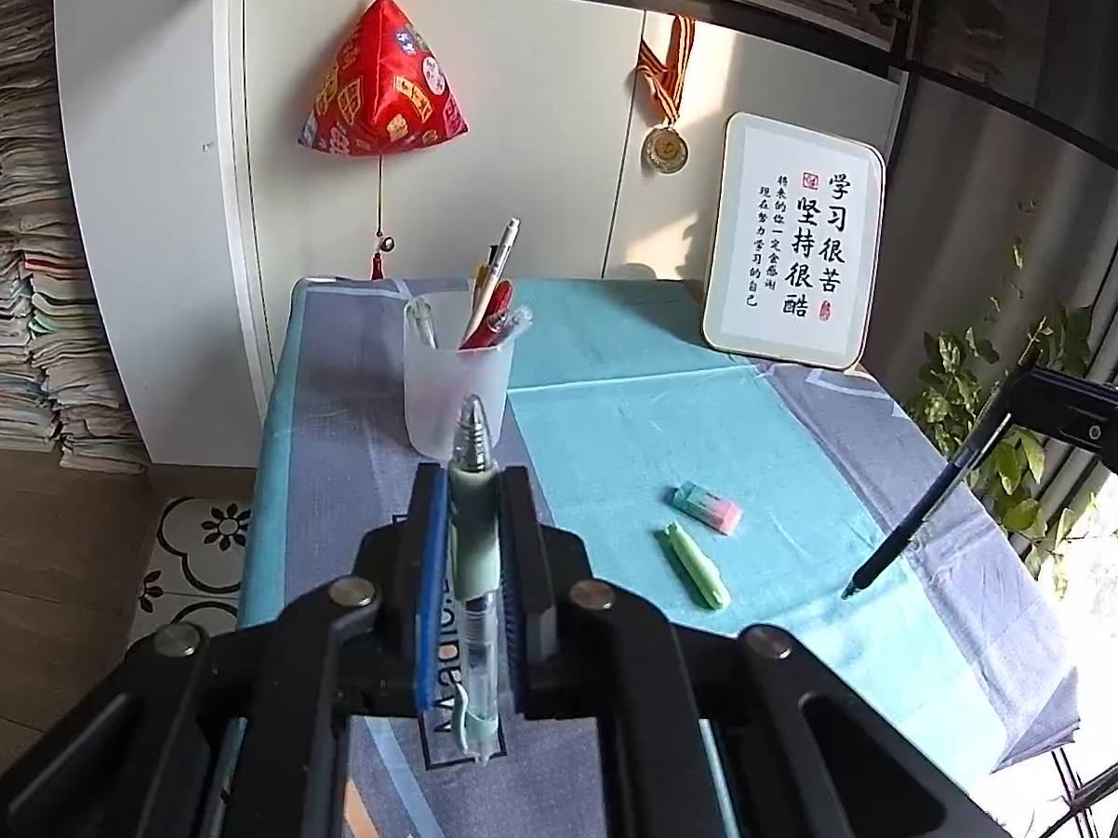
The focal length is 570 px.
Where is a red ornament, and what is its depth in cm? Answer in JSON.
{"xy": [386, 98], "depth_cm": 53.7}
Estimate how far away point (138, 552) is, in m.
0.813
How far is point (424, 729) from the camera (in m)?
0.226
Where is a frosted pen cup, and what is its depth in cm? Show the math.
Pixel: (443, 375)
Edge pixels: (404, 378), (509, 376)
Span in pixels = sqrt((509 - 404)**2 + (378 - 376)**2) = 105 px
Physical span ~ 6.7 cm
Depth = focal length * physical span / span in pixels = 570 * 6.7 / 105 = 36.4 cm
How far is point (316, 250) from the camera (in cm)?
78.7
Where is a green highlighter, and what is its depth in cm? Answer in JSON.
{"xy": [701, 573], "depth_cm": 30.5}
